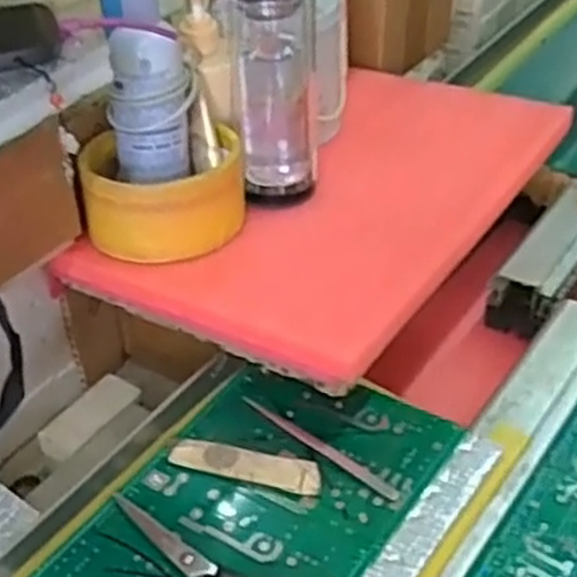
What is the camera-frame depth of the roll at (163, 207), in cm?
67.6
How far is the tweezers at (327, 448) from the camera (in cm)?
57.7
